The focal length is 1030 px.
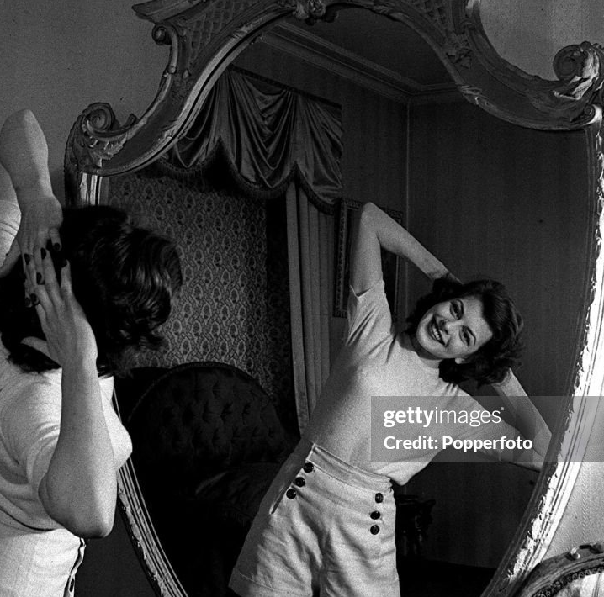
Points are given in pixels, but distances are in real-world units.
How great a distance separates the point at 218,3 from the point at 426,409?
886 millimetres

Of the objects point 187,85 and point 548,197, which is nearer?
point 548,197

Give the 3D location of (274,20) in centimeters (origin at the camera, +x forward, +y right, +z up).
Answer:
(191, -5, 52)

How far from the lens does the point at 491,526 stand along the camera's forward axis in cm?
164

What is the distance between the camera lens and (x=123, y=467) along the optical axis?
6.78ft

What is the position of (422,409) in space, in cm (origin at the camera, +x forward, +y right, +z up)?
(168, 20, -18)

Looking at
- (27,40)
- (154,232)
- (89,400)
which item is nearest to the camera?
(89,400)

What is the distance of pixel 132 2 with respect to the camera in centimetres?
220

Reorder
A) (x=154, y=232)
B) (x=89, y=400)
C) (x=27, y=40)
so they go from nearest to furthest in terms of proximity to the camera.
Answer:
(x=89, y=400) < (x=154, y=232) < (x=27, y=40)

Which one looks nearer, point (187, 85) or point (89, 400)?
point (89, 400)

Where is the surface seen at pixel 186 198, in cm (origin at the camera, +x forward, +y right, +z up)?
(199, -22, 19)

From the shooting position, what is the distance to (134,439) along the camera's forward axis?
205cm

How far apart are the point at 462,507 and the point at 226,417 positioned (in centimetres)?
48

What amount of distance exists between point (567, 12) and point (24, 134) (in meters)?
1.03

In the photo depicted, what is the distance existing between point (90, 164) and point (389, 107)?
0.69 m

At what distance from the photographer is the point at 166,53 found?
2.14 m

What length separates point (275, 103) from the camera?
188 centimetres

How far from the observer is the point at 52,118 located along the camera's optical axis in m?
2.30

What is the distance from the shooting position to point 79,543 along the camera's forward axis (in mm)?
1880

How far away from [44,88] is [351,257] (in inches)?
37.2

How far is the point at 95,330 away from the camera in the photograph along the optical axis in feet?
5.73

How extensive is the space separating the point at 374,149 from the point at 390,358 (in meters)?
0.36

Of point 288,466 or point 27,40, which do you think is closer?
point 288,466
